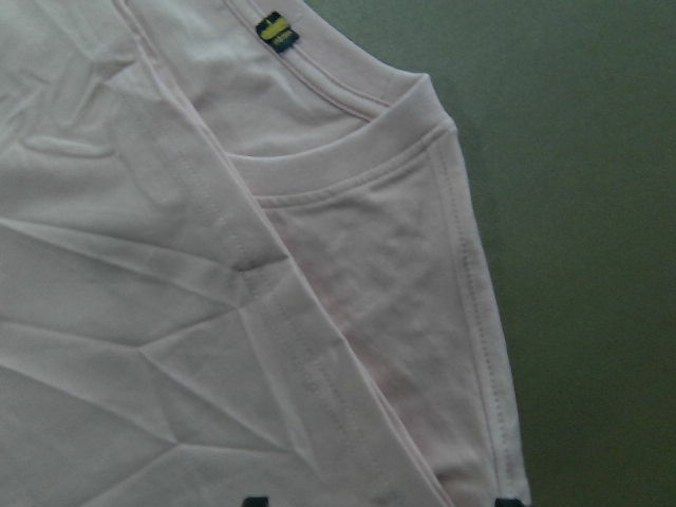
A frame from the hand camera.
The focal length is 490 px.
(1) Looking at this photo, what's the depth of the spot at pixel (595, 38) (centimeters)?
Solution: Approximately 17.9 cm.
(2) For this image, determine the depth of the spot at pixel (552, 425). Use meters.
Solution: 0.163 m or so.
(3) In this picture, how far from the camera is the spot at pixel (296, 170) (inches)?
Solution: About 7.5 in from the camera.
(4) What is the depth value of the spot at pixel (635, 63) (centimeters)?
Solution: Looks like 17.5 cm.
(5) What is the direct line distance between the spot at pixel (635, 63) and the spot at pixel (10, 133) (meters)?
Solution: Roughly 0.256 m in a straight line.
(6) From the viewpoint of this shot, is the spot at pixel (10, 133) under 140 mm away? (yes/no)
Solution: No.
